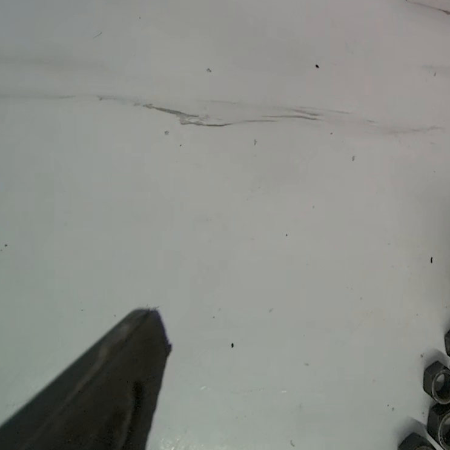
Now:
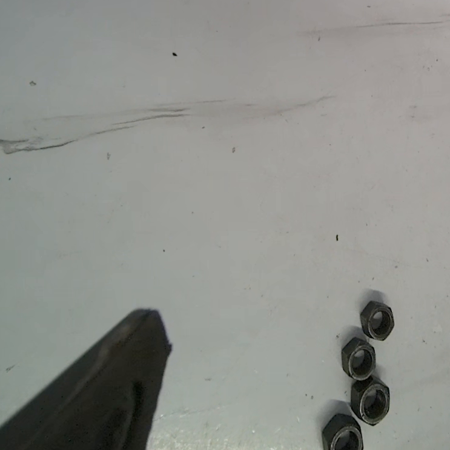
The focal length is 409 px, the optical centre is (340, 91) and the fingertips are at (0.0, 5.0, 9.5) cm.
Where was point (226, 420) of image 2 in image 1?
[316, 408]
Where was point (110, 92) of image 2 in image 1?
[262, 89]
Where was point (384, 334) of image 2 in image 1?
out of view
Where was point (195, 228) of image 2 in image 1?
[312, 222]
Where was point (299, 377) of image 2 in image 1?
[384, 386]
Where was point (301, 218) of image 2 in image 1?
[402, 233]
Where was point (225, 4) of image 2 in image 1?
[361, 31]
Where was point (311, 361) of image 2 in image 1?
[396, 373]
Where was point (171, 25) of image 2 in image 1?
[316, 41]
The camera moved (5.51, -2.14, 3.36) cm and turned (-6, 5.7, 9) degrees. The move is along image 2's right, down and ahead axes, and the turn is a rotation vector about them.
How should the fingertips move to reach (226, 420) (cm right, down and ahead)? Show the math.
Match in image 1: (316, 408)
Lens distortion: small
With the camera's turn undone = (316, 408) rotated by (6, -5.7, -9) degrees = (322, 349)
Parallax in x = 322 − 226 = 96 px
Pixels from centre = 322 − 340 = -18 px
Depth = (focal length × move right − pixels from centre × move ahead) ÷ parallax = (409 × 5.51 − (-18) × 3.36) ÷ 96 = (2253.59 − (-60.48)) ÷ 96 = 2314.07 ÷ 96 = 24.1 cm
Right of the camera ≈ -6.8 cm
Down from the camera ≈ 18.2 cm
From the fingertips = (right, down, depth) − fingertips = (-6.8, 18.2, 24.1) − (0.0, 5.0, 9.5) = (-6.8, 13.2, 14.6) cm
Between the fingers? no
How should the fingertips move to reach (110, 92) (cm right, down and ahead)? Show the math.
Match in image 1: (262, 89)
Lens distortion: small
With the camera's turn undone = (262, 89) rotated by (6, -5.7, -9) degrees = (216, 61)
Parallax in x = 216 − 110 = 106 px
Pixels from centre = 216 − 340 = -124 px
Depth = (focal length × move right − pixels from centre × move ahead) ÷ parallax = (409 × 5.51 − (-124) × 3.36) ÷ 106 = (2253.59 − (-416.64)) ÷ 106 = 2670.23 ÷ 106 = 25.2 cm
Right of the camera = (x − centre x) × depth ÷ focal length = (110 − 340) × 25.2 ÷ 409 = -14.2 cm
Down from the camera = (y − centre y) × depth ÷ focal length = (92 − 91) × 25.2 ÷ 409 = 0.1 cm
From the fingertips = (right, down, depth) − fingertips = (-14.2, 0.1, 25.2) − (0.0, 5.0, 9.5) = (-14.2, -4.9, 15.7) cm
Between the fingers? no
